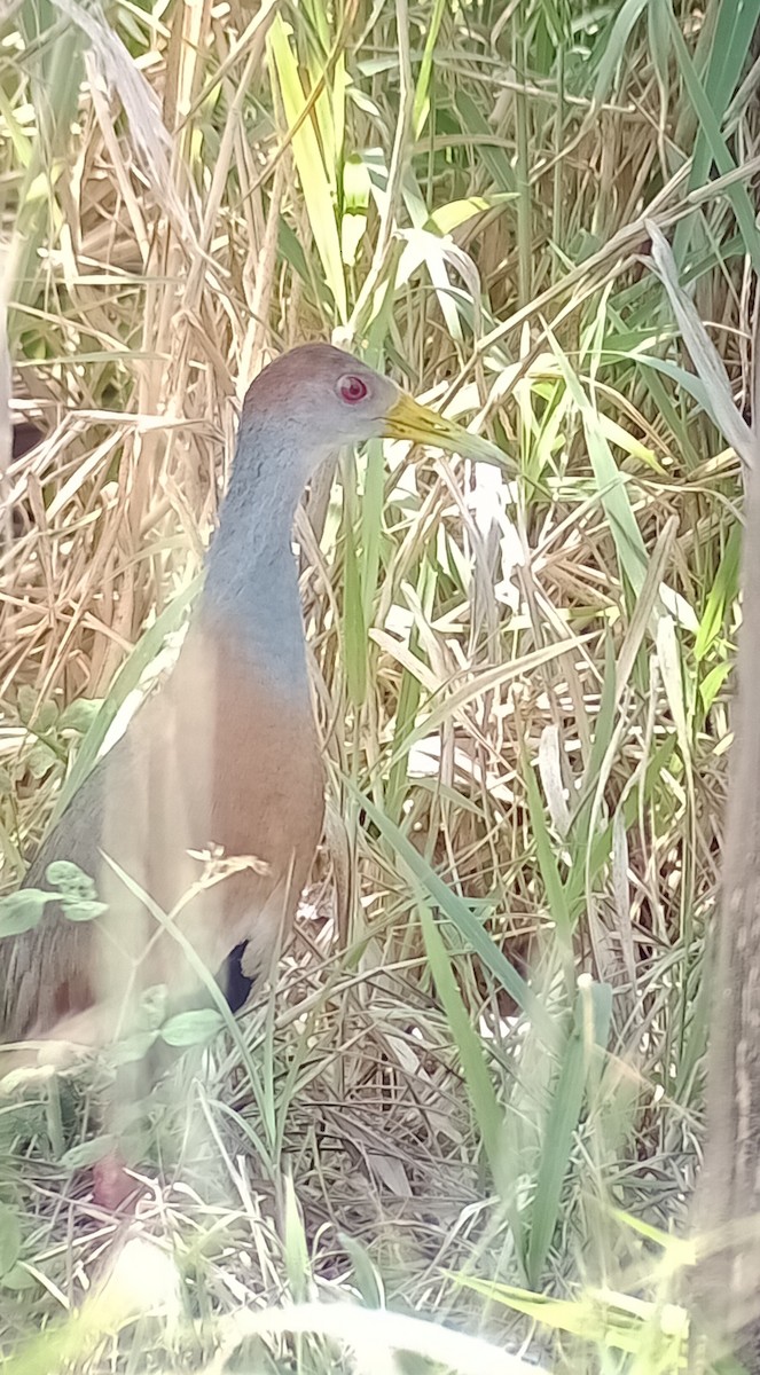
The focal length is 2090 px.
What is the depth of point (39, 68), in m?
0.90
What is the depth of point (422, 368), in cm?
94.1
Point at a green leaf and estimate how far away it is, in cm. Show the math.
Location: (308, 163)
Opposite edges: (275, 16), (344, 319)
Apparent size = sqrt((344 - 275)**2 + (319 - 16)**2) = 311 px
Real size ~ 13.5 cm
Depth = focal length * real size / apparent size = 2090 * 13.5 / 311 = 90.7 cm
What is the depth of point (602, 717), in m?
0.93
